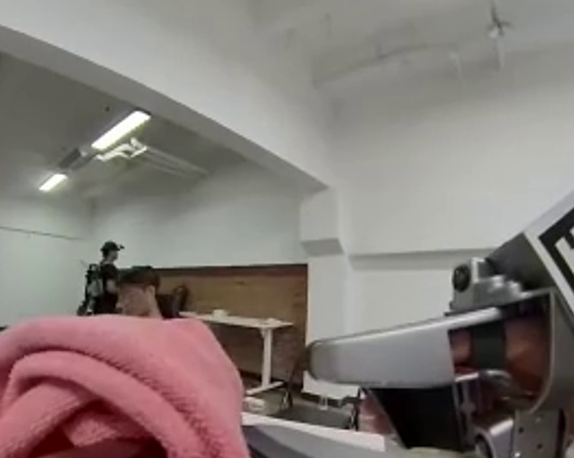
Query: Where along the depth axis is the spot at (x=249, y=73), counting from the camera?
a. 1.31 m b. 2.33 m
Result: b
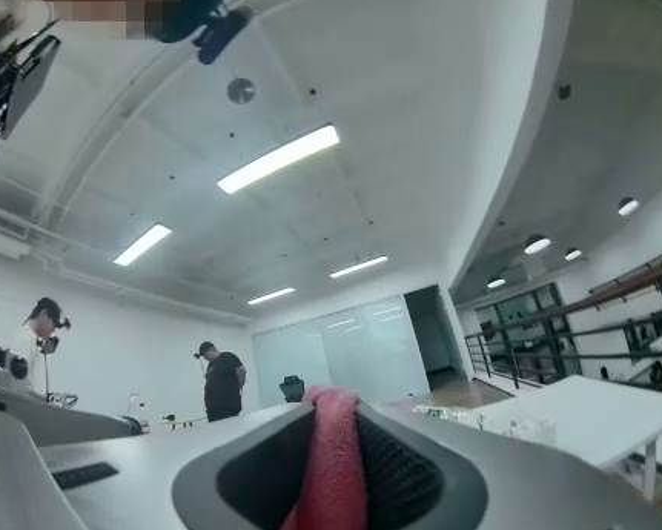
Query: Where along the depth axis is the spot at (x=329, y=177), counting from the camera?
a. 7.03 m b. 3.37 m
Result: b
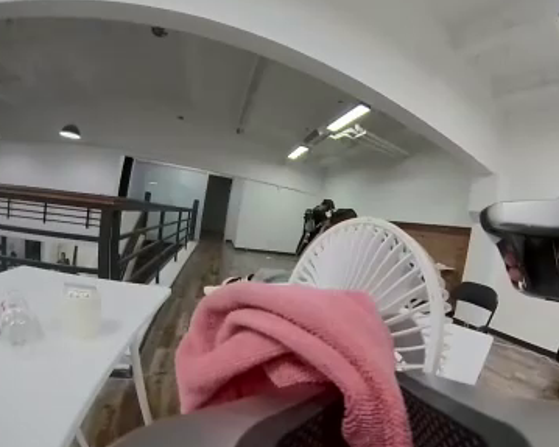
Query: Where along the depth axis is the spot at (x=432, y=136), counting from the camera?
a. 1.03 m b. 1.87 m
Result: b
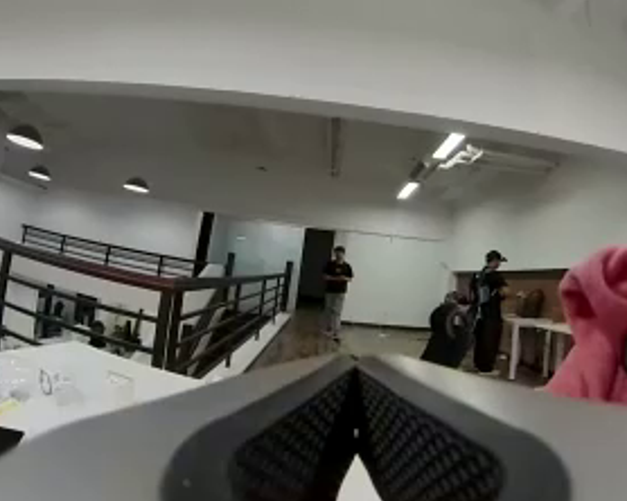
Query: Where along the depth axis is the spot at (x=619, y=102), counting from the camera?
a. 1.18 m b. 0.83 m c. 2.40 m d. 1.69 m
Result: d
